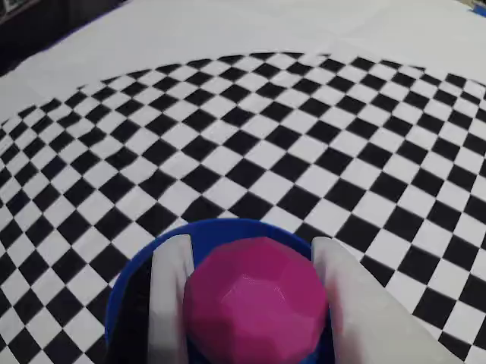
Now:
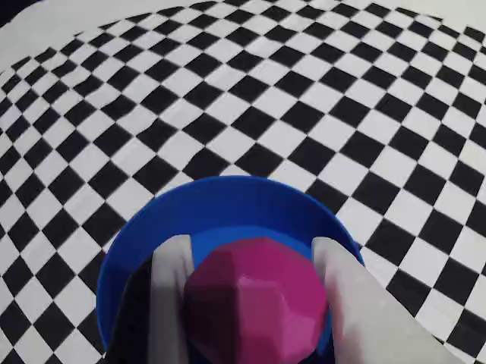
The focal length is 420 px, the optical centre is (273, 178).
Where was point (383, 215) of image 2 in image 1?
[364, 253]
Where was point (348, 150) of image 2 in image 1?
[331, 196]
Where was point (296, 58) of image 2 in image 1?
[285, 113]
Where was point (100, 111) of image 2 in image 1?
[104, 161]
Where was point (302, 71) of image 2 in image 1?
[290, 125]
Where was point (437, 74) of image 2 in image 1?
[418, 122]
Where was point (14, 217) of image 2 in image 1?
[24, 254]
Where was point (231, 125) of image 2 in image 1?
[226, 176]
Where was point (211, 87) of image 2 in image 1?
[206, 141]
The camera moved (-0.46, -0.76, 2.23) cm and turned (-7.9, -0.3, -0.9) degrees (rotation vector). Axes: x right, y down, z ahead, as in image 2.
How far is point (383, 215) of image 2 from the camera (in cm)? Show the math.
Same point in image 1: (364, 253)
Lens distortion: small
Without the rotation = (364, 253) rotated by (7.9, 0.3, 0.9) degrees = (364, 196)
Disparity in x = 364 − 383 = -19 px
Pixels from centre = 364 − 273 = 91 px
Depth = (focal length × move right − pixels from centre × move ahead) ÷ disparity = (420 × (-0.46) − 91 × 2.23) ÷ (-19) = (-193.2 − 202.93) ÷ (-19) = -396.13 ÷ (-19) = 20.8 cm
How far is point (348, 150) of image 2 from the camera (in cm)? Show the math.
Same point in image 1: (331, 196)
Lens distortion: small
Without the rotation = (331, 196) rotated by (7.9, 0.3, 0.9) degrees = (334, 139)
Disparity in x = 334 − 348 = -14 px
Pixels from centre = 334 − 273 = 61 px
Depth = (focal length × move right − pixels from centre × move ahead) ÷ disparity = (420 × (-0.46) − 61 × 2.23) ÷ (-14) = (-193.2 − 136.03) ÷ (-14) = -329.23 ÷ (-14) = 23.5 cm
